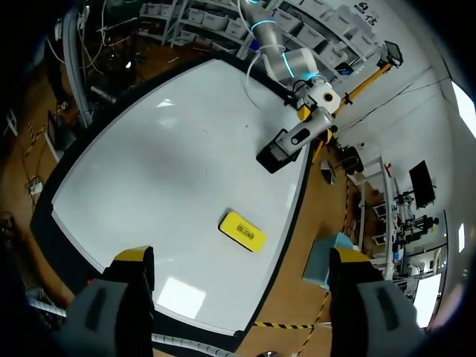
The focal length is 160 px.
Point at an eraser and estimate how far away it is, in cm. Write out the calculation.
Position in the image: (243, 231)
Edges: (236, 242), (250, 223)
Span in pixels = √((250 − 236)² + (242 − 223)²) = 24 px
Actual span ≈ 5.3 cm
Depth = focal length × actual span / span in pixels = 160 × 5.3 / 24 = 35.3 cm
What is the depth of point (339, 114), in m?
2.016
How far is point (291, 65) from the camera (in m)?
0.397
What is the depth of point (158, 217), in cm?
29.3
